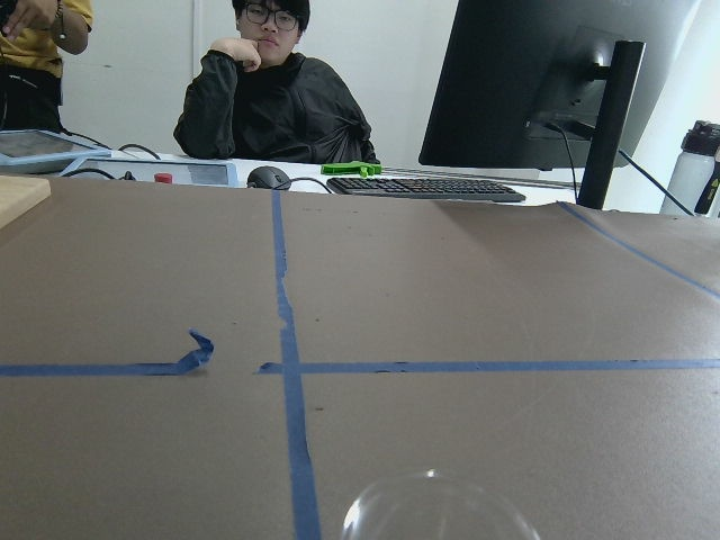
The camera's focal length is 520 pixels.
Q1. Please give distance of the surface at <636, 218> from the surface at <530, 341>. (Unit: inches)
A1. 18.9

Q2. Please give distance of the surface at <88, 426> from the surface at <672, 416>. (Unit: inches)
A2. 12.1

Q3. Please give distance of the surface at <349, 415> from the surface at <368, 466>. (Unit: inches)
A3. 1.4

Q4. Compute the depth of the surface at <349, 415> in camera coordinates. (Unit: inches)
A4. 10.4

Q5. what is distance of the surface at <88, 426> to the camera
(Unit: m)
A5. 0.237

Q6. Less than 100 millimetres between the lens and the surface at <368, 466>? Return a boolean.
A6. False

